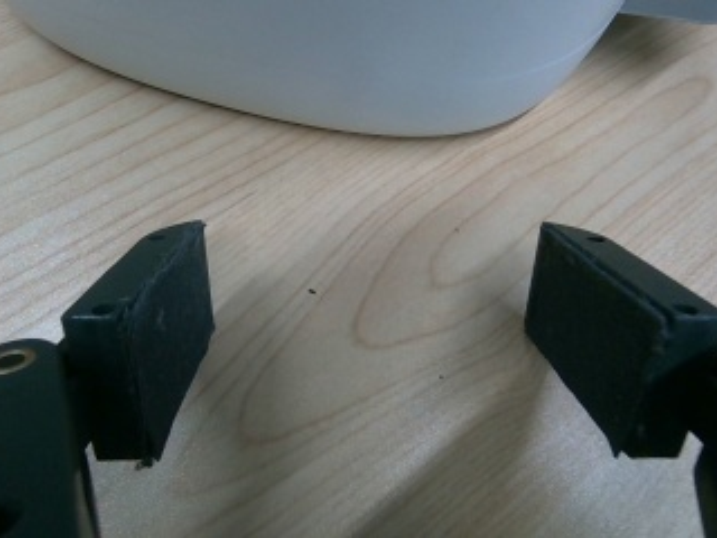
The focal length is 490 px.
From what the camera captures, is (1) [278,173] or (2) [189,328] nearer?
(2) [189,328]

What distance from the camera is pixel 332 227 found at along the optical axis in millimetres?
117

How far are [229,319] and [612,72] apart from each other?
0.420ft

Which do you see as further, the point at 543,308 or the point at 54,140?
the point at 54,140

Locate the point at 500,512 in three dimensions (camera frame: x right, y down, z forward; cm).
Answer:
(2.7, 4.6, 9.2)

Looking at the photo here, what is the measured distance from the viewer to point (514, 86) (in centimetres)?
11.3

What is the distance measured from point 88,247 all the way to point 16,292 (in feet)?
0.059

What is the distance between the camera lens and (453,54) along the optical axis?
0.102m

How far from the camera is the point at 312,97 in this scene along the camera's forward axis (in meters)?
0.115

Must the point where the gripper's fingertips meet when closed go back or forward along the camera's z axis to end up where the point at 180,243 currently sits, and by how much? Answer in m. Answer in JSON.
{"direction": "back", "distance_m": 0.029}

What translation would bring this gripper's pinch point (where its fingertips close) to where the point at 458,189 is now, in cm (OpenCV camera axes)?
(2.0, -2.2, 1.1)

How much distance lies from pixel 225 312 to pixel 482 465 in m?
0.062

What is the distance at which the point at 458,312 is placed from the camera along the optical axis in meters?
0.109

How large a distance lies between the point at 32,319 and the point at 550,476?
113 mm

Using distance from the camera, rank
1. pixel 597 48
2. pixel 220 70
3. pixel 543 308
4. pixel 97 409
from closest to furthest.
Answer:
pixel 97 409 < pixel 543 308 < pixel 220 70 < pixel 597 48

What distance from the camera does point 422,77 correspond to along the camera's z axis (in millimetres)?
107

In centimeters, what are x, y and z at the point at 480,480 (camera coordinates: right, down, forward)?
(2.3, 4.1, 9.4)

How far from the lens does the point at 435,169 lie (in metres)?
0.125

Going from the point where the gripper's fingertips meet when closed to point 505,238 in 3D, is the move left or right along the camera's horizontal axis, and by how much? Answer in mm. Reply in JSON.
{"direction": "right", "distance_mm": 30}

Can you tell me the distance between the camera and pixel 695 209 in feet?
0.406

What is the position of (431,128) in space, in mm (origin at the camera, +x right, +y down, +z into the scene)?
(18, -35, 122)

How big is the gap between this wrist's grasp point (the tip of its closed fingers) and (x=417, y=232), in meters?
0.015

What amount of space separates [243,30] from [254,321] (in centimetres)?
6.3

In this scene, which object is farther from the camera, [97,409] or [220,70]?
[220,70]

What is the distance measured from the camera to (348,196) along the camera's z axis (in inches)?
4.75

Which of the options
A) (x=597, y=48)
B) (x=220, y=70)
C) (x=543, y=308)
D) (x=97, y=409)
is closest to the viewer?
(x=97, y=409)
